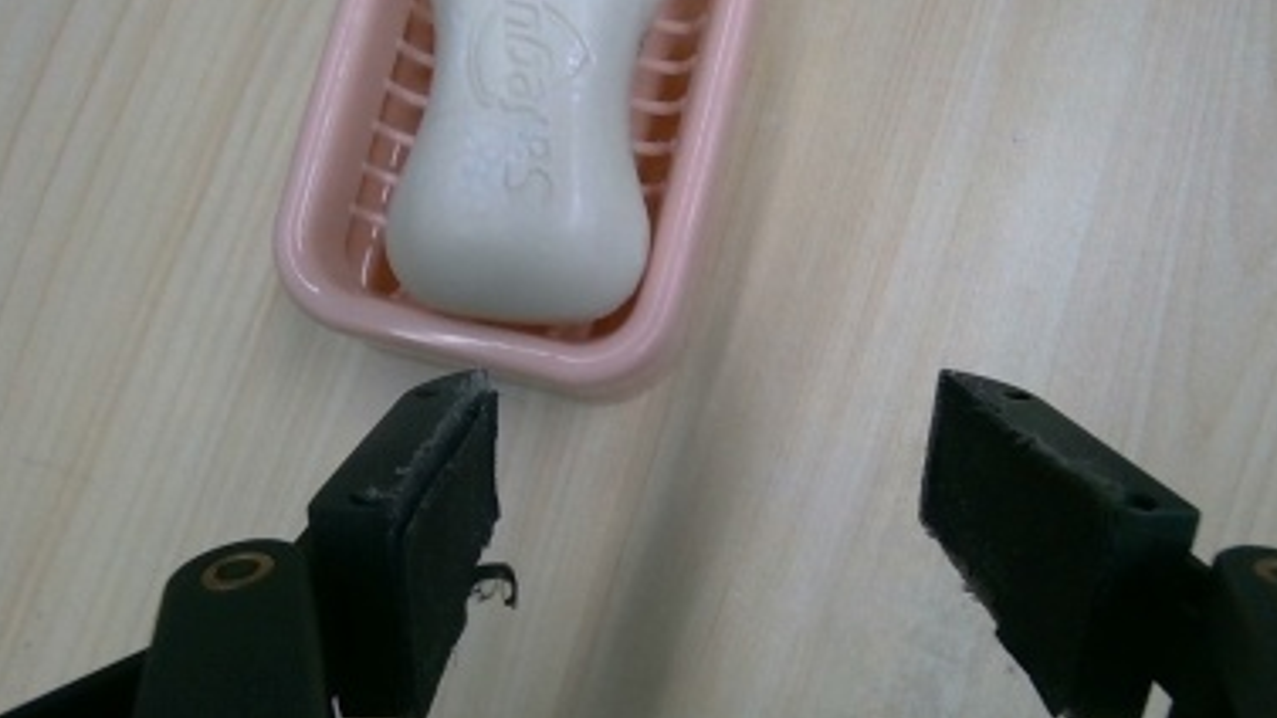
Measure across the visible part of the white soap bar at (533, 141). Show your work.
Real size ≈ 3.9 cm
Edge pixels: (418, 132), (631, 149)
Size in the image = sqrt((631 - 418)^2 + (149 - 132)^2) = 214 px
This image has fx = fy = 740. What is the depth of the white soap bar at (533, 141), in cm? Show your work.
Distance = focal length * real size / size in the image = 740 * 3.9 / 214 = 13.5 cm
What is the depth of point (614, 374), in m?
0.146
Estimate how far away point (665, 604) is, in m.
0.170
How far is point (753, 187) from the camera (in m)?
0.178
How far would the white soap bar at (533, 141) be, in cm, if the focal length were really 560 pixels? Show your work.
Distance = focal length * real size / size in the image = 560 * 3.9 / 214 = 10.2 cm
